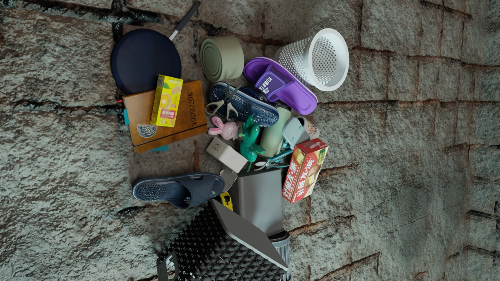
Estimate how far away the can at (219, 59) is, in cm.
105.2
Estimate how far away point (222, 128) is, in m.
1.11
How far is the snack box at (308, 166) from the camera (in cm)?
128.9
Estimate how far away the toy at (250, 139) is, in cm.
112.3
